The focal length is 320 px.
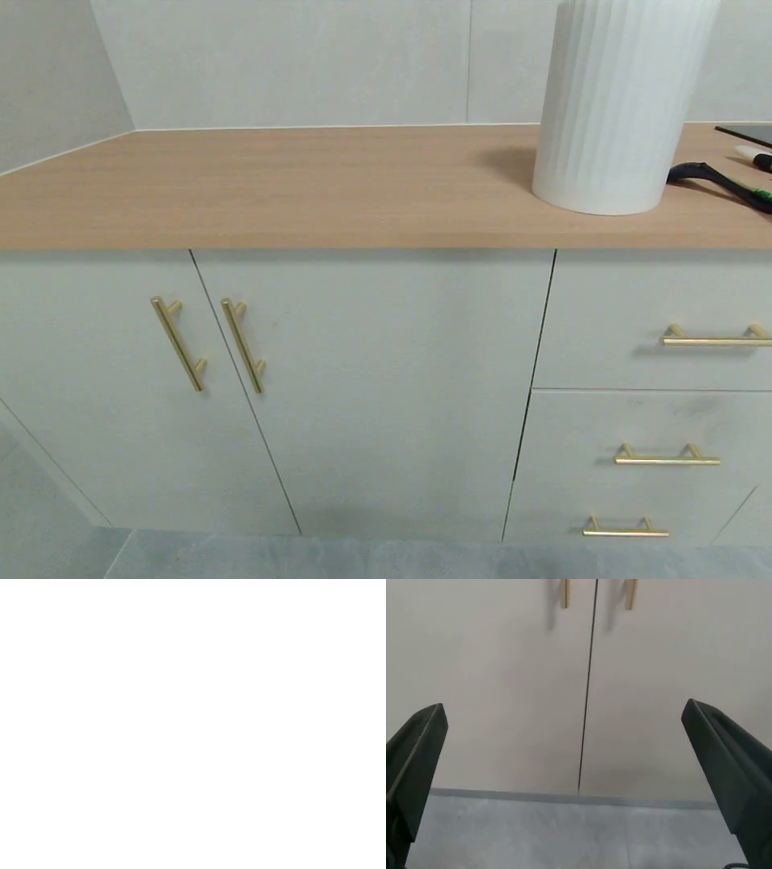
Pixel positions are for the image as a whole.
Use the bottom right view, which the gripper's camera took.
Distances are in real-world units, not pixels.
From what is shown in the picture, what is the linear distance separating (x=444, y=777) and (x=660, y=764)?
1.444 ft

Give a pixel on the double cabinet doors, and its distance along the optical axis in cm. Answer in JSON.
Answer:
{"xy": [583, 694], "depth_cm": 51.0}

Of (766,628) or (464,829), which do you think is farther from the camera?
(464,829)

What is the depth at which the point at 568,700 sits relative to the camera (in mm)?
521

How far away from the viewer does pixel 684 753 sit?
2.011 ft

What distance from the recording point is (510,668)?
0.475m

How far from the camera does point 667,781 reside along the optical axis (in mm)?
671

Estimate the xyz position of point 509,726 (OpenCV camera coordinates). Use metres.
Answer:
(-0.123, 0.004, 0.556)

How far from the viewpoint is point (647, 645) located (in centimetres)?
45.5

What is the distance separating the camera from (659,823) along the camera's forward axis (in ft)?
2.611

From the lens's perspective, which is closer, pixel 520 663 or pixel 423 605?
pixel 423 605

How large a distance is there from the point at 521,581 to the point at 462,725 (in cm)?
27.7

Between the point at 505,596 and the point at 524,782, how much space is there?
393 millimetres

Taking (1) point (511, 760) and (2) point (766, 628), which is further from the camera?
(1) point (511, 760)

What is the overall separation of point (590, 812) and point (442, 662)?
0.520 meters

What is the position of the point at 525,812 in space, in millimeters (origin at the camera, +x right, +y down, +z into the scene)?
(-135, 222, 791)

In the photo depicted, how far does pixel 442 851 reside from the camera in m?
0.702

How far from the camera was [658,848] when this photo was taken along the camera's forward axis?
0.750 meters
